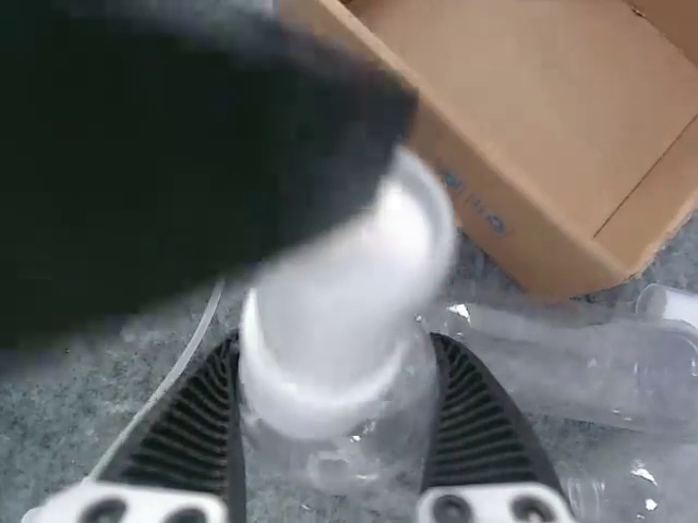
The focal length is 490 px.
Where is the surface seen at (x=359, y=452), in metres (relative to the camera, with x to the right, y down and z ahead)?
(0.003, 0.043, 0.110)

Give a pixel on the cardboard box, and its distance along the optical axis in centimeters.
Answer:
[502,234], 18.4 centimeters

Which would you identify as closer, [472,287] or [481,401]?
[481,401]

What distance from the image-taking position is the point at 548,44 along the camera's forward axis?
24.2cm

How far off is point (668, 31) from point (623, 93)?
0.038m

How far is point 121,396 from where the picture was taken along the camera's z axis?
187 mm

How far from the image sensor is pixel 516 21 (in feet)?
0.799

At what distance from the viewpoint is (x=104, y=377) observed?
188mm

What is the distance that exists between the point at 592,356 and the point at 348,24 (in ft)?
0.523

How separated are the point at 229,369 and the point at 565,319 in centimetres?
15.2

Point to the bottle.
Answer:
(327, 457)

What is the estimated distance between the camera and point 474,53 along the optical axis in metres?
0.238

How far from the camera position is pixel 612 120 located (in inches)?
9.23

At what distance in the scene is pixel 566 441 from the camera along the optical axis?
19.5 cm

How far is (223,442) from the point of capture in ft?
0.304

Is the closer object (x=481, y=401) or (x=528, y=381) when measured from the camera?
(x=481, y=401)

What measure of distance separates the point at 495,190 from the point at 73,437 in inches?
6.86

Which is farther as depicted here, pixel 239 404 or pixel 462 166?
pixel 462 166

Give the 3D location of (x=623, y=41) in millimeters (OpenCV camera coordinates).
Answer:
(137, -107, 243)
